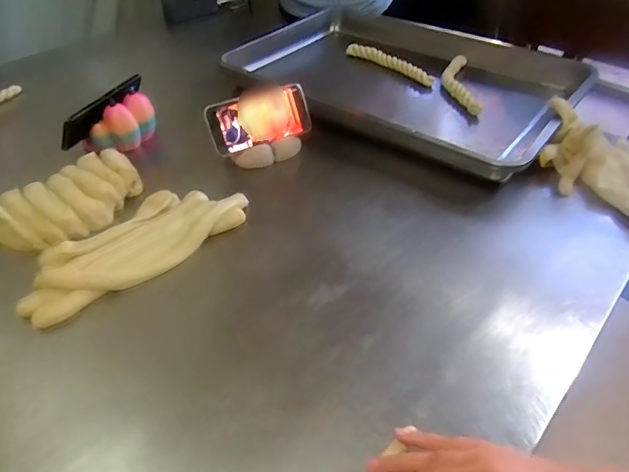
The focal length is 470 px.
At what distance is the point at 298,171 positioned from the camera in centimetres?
72.3

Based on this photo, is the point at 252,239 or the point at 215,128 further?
the point at 215,128

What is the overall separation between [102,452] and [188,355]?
0.11 m

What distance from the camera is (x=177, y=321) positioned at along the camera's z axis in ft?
1.65

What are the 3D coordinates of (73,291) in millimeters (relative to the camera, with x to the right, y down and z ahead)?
(-262, 60, 506)

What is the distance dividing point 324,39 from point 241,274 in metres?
0.73

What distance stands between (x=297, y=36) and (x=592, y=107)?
1.85 meters

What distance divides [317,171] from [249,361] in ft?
1.13

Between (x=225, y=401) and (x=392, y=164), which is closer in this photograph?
(x=225, y=401)

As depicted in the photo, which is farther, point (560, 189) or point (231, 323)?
point (560, 189)

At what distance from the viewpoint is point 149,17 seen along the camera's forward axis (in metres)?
1.69

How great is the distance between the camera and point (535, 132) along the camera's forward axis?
0.69 m

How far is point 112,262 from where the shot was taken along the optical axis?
0.53 meters

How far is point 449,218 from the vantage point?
2.093 ft

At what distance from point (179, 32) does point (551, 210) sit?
1015mm

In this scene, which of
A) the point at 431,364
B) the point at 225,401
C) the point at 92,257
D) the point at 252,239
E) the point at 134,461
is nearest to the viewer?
the point at 134,461

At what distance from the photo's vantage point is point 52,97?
133.5 cm

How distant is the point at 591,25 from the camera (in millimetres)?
1044

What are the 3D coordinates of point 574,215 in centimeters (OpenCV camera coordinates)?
(35.0, -2.8, 62.8)

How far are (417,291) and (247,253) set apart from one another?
210mm

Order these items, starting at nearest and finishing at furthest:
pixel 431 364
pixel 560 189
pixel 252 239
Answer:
pixel 431 364, pixel 252 239, pixel 560 189

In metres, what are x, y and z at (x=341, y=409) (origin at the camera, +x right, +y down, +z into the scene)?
(0.024, 0.154, 0.414)

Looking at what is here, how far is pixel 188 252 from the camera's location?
21.91 inches
